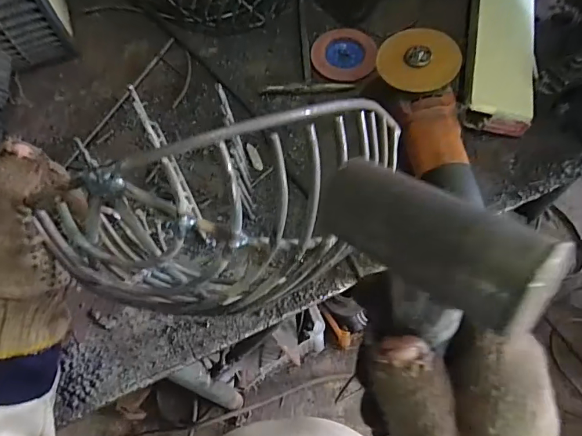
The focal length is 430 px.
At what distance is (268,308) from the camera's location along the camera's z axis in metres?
0.460

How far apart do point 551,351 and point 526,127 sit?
99.3cm

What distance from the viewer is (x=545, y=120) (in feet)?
1.814

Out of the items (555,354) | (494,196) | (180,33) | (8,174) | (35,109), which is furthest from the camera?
(555,354)

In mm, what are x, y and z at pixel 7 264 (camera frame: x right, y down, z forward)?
(-141, 23, 214)

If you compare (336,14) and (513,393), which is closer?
(513,393)

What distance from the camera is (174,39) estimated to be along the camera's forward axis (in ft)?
2.156

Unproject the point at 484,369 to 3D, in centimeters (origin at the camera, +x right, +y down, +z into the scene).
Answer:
(7.2, 5.7, 16.2)

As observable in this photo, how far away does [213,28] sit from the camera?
65.0 cm

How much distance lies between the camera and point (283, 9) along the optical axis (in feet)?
2.239

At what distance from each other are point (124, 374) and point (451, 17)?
2.161ft

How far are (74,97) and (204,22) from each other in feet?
0.718

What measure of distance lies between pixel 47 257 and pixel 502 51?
0.561 metres

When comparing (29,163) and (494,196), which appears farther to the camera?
(494,196)

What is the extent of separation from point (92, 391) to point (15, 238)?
27.6cm

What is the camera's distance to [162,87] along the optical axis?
0.616 meters

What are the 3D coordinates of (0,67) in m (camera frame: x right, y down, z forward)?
(-0.388, -0.201, 0.573)

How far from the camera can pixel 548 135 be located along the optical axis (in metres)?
0.555

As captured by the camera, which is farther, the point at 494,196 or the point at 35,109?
the point at 35,109

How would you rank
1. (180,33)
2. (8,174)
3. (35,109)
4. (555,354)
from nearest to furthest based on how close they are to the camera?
(8,174), (35,109), (180,33), (555,354)

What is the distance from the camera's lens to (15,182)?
8.13 inches

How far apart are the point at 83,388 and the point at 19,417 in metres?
0.191

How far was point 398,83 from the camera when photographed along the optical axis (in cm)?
50.3
